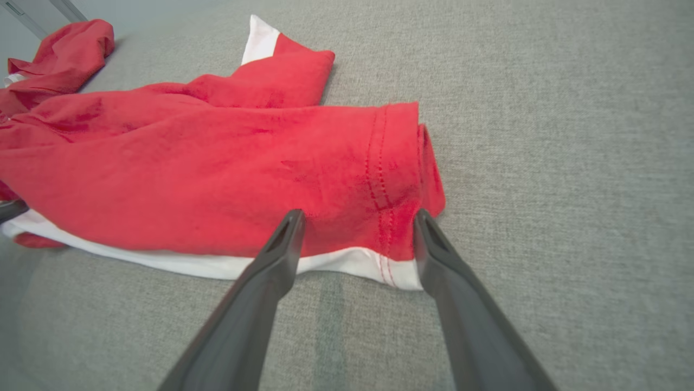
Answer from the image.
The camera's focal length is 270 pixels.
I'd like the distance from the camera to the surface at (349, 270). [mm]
122 millimetres
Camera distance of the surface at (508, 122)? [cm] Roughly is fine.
14 centimetres
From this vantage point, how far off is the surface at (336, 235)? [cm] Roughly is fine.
12 centimetres
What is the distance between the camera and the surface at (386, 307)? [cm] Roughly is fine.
11 centimetres
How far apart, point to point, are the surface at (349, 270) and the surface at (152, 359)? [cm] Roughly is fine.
12 centimetres
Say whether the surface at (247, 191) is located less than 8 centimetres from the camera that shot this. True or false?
false
